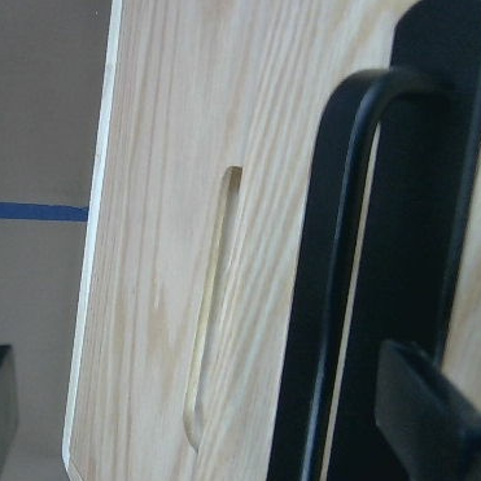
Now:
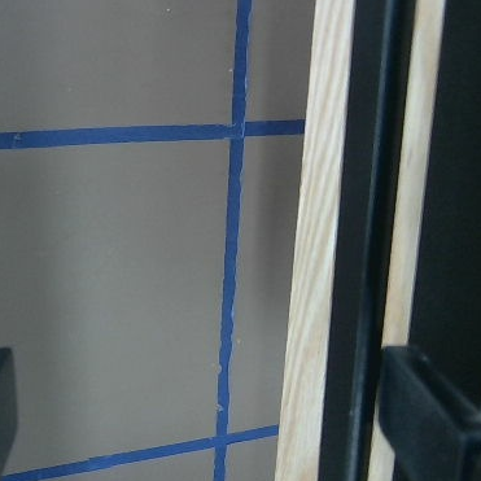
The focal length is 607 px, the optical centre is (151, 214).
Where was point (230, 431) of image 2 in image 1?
out of view
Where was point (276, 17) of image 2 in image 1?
out of view
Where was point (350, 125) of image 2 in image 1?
moved
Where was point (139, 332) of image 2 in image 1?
out of view
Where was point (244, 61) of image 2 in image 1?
out of view
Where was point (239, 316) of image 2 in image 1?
out of view
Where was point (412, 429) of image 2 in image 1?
on the gripper
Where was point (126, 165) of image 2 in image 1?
out of view
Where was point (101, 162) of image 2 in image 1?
out of view
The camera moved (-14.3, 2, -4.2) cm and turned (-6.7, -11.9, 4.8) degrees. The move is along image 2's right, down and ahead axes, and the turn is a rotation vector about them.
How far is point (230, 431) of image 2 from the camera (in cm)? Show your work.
Same point in image 1: out of view, so can't triangulate
Depth by eye ≈ 46.1 cm
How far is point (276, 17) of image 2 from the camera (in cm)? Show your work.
Same point in image 1: out of view, so can't triangulate
Depth by eye ≈ 37.5 cm
